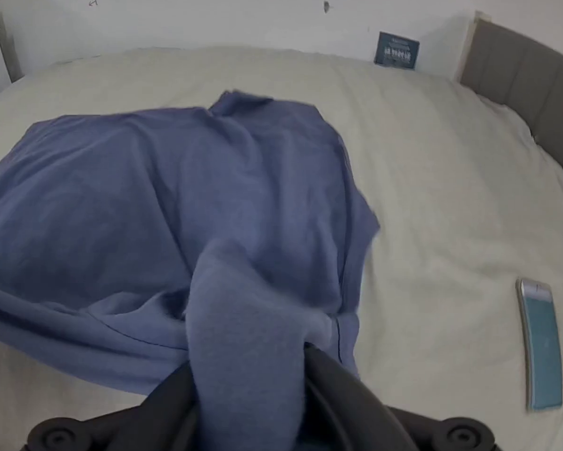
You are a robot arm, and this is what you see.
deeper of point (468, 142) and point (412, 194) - Point (468, 142)
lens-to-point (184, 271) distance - 226 millimeters
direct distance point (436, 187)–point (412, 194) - 54 millimeters
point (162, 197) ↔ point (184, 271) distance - 99 millimeters
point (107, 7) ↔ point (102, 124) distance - 924 millimeters
